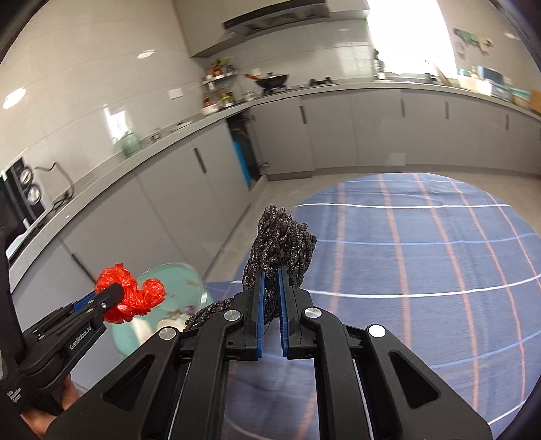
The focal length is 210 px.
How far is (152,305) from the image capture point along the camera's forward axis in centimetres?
17.4

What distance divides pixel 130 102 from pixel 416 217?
5.617 ft

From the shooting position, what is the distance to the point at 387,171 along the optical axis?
1.569 metres

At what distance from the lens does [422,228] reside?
0.273m

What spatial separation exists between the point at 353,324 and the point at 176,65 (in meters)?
2.217

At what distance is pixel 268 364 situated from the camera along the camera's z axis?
0.593 ft

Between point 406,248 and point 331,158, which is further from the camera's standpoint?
point 331,158

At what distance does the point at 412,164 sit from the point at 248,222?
1483 mm

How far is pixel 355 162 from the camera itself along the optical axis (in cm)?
163.3

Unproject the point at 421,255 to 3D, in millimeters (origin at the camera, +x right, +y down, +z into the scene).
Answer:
(221, 48, 238)

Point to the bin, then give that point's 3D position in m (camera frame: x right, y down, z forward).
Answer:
(183,281), at (-0.181, 0.126, 0.411)

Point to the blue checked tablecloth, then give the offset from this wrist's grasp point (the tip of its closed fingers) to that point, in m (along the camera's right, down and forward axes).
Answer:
(423, 264), offset (0.214, 0.021, 0.097)

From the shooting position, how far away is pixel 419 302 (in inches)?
7.43

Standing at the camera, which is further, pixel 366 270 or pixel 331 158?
pixel 331 158

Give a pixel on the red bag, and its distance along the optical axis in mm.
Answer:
(135,298), 169 mm

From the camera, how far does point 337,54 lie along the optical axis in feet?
4.819

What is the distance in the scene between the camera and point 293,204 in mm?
1569

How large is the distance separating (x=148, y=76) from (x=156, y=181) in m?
1.174

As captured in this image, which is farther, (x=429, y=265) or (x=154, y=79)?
(x=154, y=79)

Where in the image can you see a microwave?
[20, 196]

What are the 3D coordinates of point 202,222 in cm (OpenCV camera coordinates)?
(-35.4, -0.2, 109.3)
